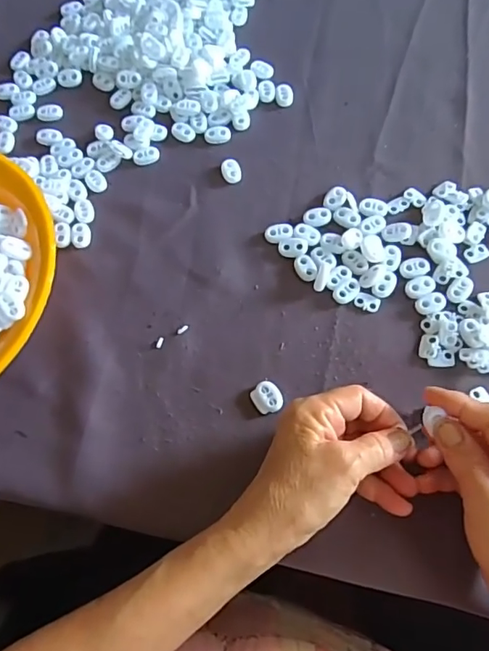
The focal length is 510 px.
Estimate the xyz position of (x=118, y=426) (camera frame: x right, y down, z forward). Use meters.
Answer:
(-0.088, 0.071, 0.356)

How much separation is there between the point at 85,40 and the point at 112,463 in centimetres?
39.9

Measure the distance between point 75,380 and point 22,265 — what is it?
3.69 inches

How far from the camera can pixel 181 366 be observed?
37.2 cm

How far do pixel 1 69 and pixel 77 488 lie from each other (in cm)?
40.5

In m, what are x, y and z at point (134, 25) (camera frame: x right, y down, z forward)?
(-0.105, -0.287, 0.487)

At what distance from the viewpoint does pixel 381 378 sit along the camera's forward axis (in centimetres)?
36.3

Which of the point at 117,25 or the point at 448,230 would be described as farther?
the point at 117,25

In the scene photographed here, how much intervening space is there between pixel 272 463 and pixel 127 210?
24.9 cm

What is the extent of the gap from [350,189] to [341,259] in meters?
0.069

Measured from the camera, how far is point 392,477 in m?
0.316

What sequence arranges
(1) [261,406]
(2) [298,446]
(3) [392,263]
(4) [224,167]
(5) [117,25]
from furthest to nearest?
(5) [117,25]
(4) [224,167]
(3) [392,263]
(1) [261,406]
(2) [298,446]

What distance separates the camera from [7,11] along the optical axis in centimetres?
53.3

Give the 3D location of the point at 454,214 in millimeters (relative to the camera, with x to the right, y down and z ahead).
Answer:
(168, -89, 407)

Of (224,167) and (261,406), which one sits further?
(224,167)

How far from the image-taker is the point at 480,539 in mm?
271

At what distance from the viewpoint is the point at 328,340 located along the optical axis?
0.376 metres

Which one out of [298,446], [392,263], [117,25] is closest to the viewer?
[298,446]

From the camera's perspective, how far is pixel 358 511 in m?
0.332

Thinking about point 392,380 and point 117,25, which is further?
point 117,25

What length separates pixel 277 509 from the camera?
0.269 meters

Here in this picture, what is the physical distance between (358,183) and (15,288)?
28.2cm

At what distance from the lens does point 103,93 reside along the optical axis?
0.476 metres
